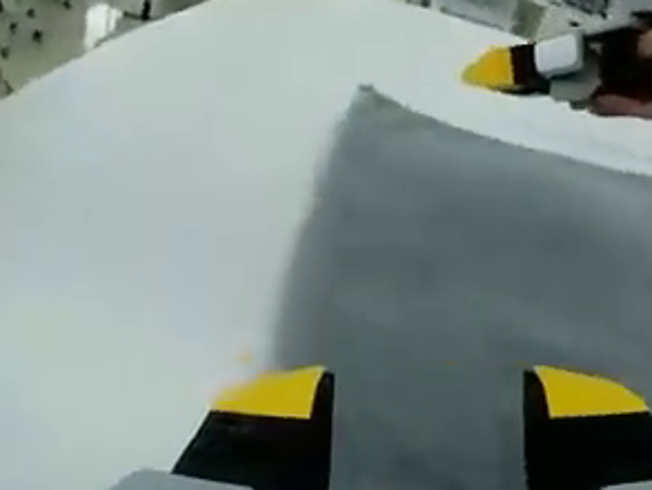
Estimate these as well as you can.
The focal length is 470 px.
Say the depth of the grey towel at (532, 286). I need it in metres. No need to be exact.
0.26 m
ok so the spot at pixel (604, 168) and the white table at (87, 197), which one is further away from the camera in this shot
The spot at pixel (604, 168)
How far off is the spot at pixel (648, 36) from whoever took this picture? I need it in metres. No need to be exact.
0.21 m
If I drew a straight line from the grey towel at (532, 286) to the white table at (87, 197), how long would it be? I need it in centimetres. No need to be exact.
27 cm
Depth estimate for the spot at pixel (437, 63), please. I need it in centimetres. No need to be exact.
60 cm
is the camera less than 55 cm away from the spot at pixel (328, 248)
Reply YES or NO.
YES
